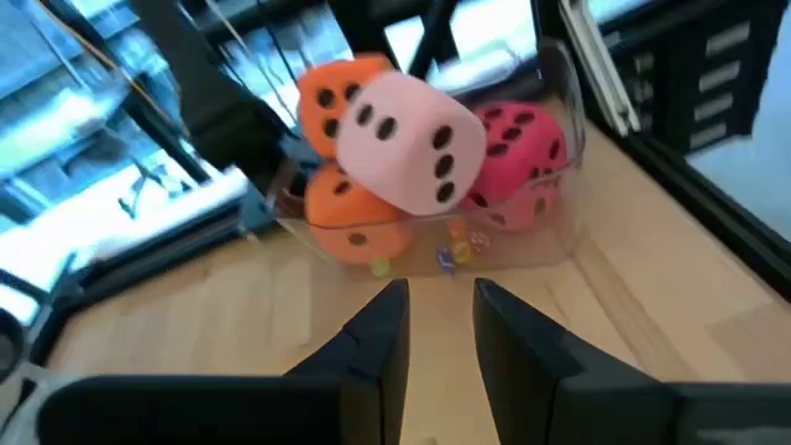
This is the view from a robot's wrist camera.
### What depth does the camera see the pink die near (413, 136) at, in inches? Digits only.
10.0

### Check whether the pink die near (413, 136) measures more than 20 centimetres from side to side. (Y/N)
N

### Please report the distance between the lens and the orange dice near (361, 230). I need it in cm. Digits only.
34.5

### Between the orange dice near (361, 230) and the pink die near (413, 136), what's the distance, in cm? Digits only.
11.8

